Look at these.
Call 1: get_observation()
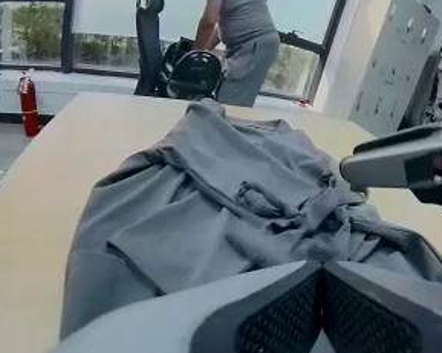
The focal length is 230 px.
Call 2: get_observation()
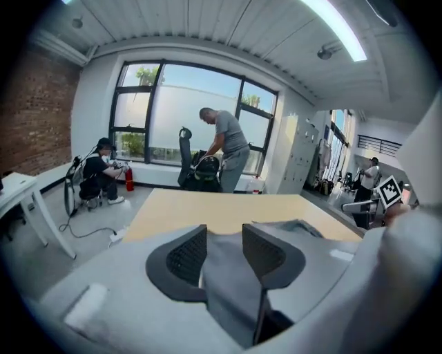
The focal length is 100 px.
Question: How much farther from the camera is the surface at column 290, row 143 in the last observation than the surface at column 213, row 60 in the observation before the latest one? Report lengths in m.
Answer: 0.29 m

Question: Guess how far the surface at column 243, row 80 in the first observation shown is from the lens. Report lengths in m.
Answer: approx. 1.36 m

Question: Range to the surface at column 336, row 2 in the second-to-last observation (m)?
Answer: approx. 1.83 m

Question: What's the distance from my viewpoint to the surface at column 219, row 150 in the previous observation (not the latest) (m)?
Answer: approx. 0.46 m

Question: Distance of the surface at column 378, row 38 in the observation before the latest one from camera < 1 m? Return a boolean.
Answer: false

